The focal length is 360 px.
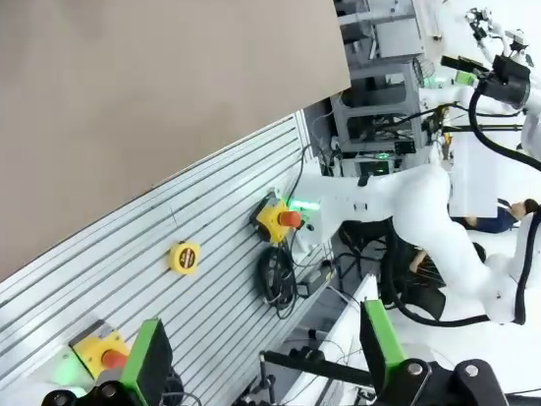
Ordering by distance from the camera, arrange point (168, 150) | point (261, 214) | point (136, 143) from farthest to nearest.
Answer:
point (261, 214)
point (168, 150)
point (136, 143)

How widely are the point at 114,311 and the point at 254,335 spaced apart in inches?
16.75

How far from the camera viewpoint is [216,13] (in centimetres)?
54.3

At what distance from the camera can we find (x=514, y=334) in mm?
1627

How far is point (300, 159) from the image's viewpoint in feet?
3.269

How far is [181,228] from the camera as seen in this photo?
69.2 cm

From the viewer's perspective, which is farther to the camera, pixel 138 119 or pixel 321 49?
pixel 321 49

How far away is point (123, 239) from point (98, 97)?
27.6 cm

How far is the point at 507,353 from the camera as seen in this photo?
1549mm

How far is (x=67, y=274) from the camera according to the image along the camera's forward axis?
1.645 feet

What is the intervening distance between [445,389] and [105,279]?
0.585 m

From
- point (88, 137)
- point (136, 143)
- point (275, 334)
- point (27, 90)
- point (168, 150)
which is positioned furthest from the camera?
point (275, 334)

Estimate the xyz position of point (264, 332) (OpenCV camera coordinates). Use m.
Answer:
(-0.015, 0.350, 0.923)

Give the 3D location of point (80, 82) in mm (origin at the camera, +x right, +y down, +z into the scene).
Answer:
(-229, -149, 373)

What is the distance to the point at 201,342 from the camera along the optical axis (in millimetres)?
746

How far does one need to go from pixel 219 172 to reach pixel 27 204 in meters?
0.468

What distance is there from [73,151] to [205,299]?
47.6 centimetres

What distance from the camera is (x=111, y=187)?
1.384ft

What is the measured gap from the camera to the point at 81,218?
15.30 inches

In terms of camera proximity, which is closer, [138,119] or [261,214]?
[138,119]

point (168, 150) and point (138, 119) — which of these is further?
point (168, 150)

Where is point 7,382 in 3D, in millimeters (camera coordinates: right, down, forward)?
(-412, 279, 397)

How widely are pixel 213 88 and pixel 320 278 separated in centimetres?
70.3
